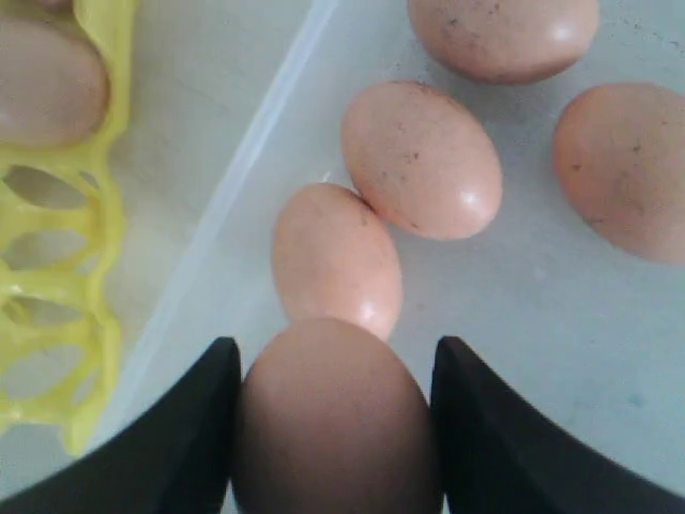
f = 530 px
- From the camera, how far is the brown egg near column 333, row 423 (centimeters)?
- The depth is 8.9 cm.
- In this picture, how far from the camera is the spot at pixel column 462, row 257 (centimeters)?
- The camera is 19.1 cm from the spot at pixel column 462, row 257.
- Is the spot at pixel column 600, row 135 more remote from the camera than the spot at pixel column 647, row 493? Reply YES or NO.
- YES
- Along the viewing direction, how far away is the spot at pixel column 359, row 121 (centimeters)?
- Approximately 16.5 cm.
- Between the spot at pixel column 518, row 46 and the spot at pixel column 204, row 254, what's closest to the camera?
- The spot at pixel column 518, row 46, by the look of it.
